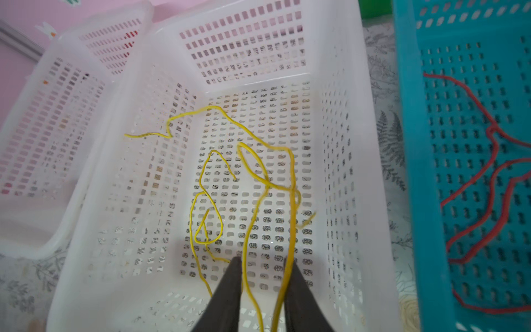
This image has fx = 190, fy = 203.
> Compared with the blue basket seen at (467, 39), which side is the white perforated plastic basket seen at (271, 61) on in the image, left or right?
Left.
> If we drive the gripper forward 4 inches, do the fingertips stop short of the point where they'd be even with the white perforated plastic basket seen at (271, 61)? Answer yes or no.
Yes.
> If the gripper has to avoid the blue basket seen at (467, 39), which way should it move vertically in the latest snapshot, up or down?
Down.
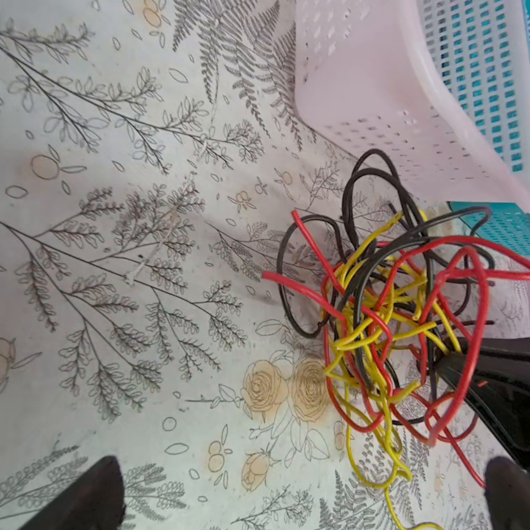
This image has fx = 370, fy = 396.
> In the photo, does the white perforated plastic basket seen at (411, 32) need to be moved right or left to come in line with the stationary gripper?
Left.
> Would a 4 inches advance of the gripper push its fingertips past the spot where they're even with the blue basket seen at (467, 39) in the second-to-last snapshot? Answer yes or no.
No.
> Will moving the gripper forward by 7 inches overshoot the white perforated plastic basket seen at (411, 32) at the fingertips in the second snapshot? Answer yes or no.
Yes.
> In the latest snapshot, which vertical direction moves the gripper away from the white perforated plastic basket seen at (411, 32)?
Down.
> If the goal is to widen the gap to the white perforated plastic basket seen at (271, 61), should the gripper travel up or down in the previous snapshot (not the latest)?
Down.
